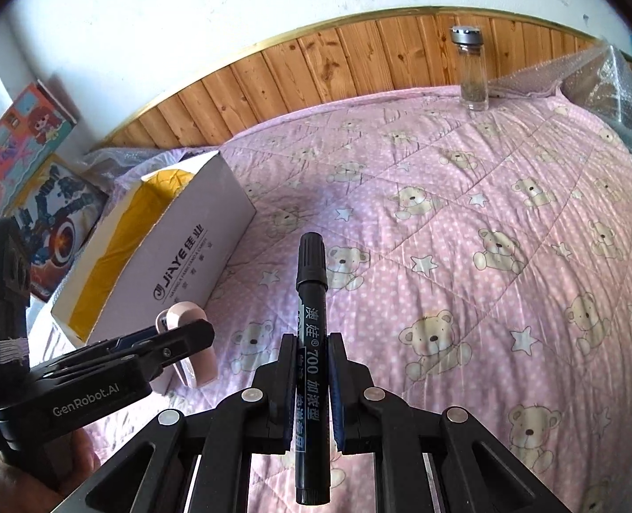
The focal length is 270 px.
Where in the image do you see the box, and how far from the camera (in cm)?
(188, 253), 29.7 cm

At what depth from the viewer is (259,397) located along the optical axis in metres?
0.07

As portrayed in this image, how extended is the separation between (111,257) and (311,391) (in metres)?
0.46

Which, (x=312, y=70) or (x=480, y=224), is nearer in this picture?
(x=480, y=224)

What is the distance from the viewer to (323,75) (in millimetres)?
547

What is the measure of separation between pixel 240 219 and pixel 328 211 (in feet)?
0.42

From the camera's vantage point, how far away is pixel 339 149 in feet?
1.54

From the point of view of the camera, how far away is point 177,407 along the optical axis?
24.4 centimetres

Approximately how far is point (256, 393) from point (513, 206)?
1.124 feet

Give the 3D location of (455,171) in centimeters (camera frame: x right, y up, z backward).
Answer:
(19.7, 12.3, -33.6)

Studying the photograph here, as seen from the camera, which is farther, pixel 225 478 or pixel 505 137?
pixel 505 137

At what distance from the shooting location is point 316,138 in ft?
1.73

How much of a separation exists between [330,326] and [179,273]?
180mm

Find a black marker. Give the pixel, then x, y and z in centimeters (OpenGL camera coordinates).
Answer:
[311,332], at (-0.2, -3.3, -11.5)

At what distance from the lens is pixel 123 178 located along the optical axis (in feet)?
2.24

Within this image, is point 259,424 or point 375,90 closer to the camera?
point 259,424

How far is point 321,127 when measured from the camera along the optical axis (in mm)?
557

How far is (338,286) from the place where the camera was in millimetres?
283

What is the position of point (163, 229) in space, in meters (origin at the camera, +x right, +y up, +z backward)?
(-0.165, 0.031, -0.262)
